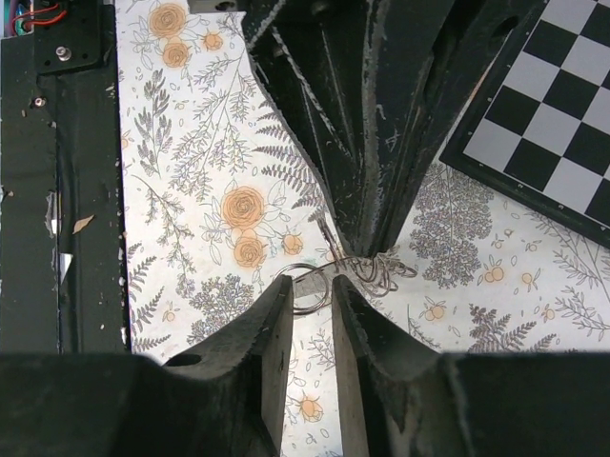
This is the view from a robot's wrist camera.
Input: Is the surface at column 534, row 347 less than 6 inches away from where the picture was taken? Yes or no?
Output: No.
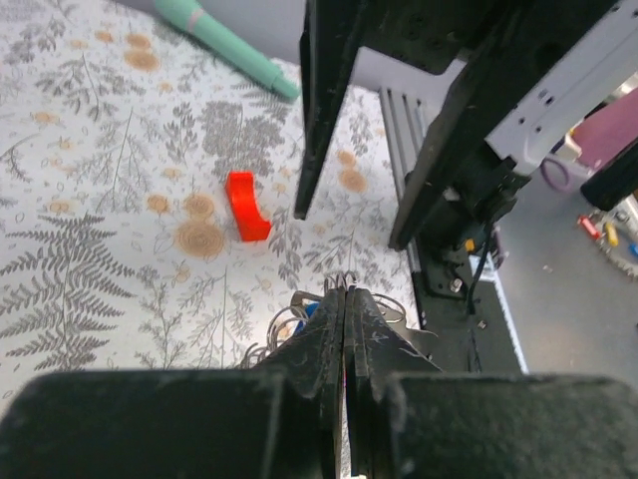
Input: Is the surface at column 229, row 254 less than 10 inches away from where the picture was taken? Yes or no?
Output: No.
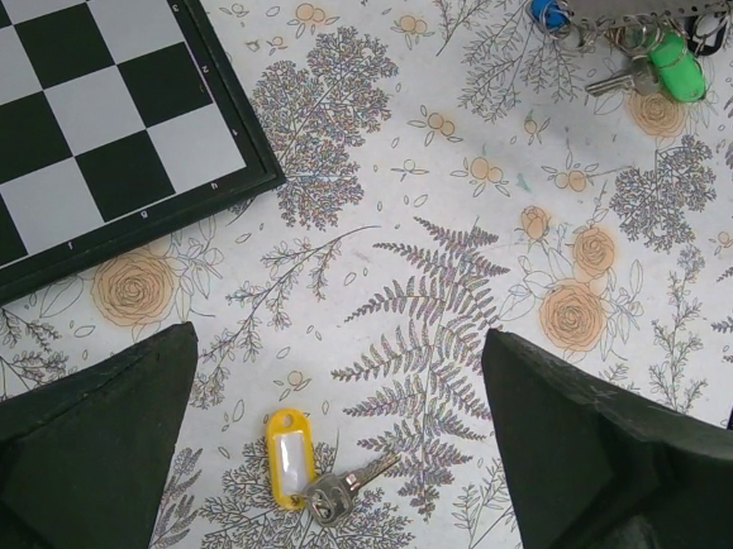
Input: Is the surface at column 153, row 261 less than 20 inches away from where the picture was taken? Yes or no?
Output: Yes.
